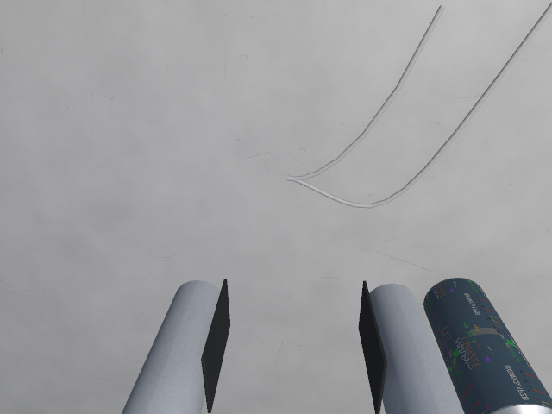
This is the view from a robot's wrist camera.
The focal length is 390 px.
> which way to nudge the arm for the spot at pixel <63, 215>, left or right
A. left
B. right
A
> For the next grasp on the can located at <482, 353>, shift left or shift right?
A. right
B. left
A
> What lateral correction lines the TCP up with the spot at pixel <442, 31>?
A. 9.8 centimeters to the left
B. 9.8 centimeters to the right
B
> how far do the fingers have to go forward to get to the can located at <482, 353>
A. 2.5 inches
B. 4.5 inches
B
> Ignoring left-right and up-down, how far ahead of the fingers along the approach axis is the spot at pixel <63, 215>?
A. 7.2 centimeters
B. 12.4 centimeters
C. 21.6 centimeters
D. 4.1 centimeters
C
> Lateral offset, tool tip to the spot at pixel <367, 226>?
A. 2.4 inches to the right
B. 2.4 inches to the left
A
